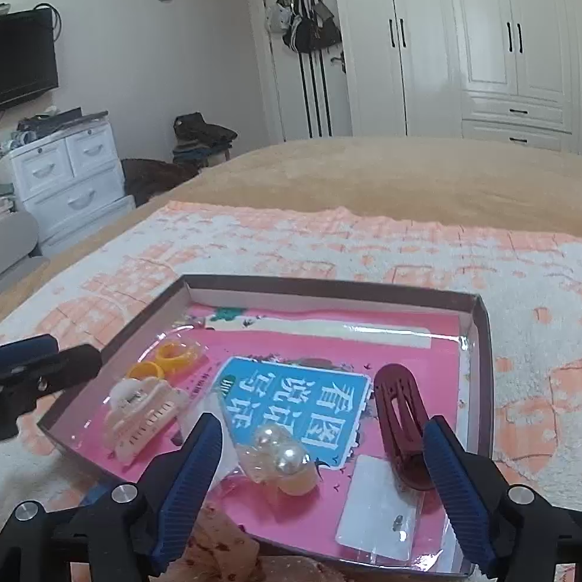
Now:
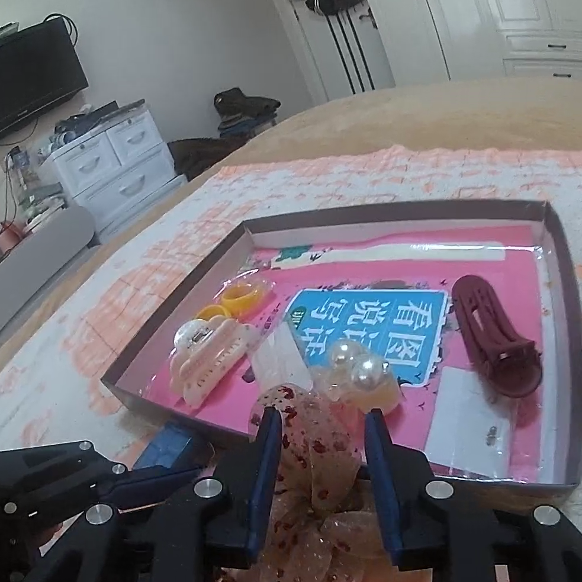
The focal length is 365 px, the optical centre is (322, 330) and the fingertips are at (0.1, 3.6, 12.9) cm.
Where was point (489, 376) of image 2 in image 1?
[400, 469]
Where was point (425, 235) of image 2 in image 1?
[357, 314]
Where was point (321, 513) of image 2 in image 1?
out of view
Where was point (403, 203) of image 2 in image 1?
[338, 281]
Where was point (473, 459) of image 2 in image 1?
[380, 543]
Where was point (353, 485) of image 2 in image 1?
[255, 565]
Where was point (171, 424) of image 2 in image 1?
[105, 482]
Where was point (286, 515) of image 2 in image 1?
out of view
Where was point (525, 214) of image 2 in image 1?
[455, 304]
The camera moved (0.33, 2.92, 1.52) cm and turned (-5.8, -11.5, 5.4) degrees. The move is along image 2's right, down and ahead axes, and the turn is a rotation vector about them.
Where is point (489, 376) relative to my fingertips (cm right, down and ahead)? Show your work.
In image 1: (400, 469)
Lens distortion: too large to triangulate
Estimated depth ≈ 16.4 cm
Right of the camera ≈ 8.2 cm
Down from the camera ≈ 2.3 cm
Offset = (right, down, depth) - fingertips = (8.2, 2.3, 16.4) - (0.1, 3.6, 12.9) = (8.1, -1.3, 3.5) cm
Between the fingers? no
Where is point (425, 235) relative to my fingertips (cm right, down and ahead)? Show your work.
In image 1: (357, 314)
Lens distortion: too large to triangulate
Estimated depth ≈ 29.8 cm
Right of the camera ≈ 9.0 cm
Down from the camera ≈ -8.2 cm
Offset = (right, down, depth) - fingertips = (9.0, -8.2, 29.8) - (0.1, 3.6, 12.9) = (8.9, -11.8, 16.9) cm
Between the fingers? no
